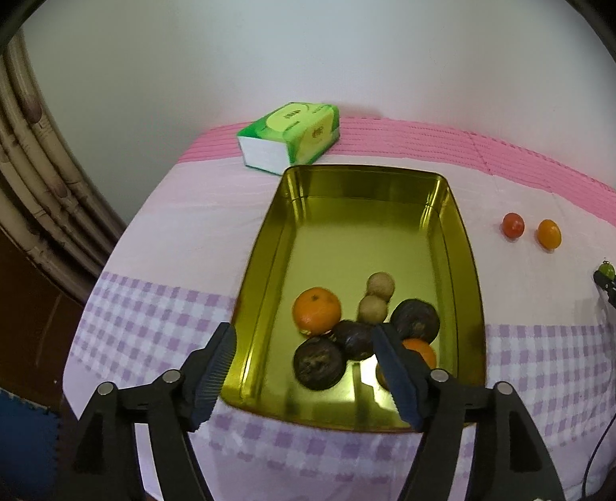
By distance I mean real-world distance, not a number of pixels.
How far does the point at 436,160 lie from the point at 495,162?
0.426 feet

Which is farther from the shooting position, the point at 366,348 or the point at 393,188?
the point at 393,188

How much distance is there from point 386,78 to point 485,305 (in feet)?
1.326

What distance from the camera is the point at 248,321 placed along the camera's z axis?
185mm

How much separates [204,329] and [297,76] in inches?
17.72

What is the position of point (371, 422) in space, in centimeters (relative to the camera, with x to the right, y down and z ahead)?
(4.8, 12.6, 14.6)

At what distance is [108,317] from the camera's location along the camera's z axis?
0.226 metres

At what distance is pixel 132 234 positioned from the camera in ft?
1.017

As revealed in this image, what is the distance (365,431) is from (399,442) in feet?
0.197

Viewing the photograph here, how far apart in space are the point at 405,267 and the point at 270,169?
226mm

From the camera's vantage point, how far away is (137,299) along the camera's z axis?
0.779 feet

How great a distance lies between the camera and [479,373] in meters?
0.120

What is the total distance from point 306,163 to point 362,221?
0.418 ft

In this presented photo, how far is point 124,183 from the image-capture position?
69.7 centimetres

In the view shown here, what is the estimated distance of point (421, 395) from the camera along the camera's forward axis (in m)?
0.063

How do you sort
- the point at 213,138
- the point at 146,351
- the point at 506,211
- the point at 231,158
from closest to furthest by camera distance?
the point at 146,351 → the point at 506,211 → the point at 231,158 → the point at 213,138

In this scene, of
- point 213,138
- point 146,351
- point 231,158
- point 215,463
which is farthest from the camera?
point 213,138

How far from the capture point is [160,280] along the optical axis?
0.249 meters

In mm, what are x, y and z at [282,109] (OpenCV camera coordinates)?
(-38, -220, 340)

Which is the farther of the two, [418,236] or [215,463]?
[418,236]

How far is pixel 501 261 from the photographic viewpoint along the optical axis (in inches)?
8.31

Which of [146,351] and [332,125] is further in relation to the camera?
[332,125]

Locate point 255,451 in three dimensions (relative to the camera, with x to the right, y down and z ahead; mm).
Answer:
(-40, 154, 139)
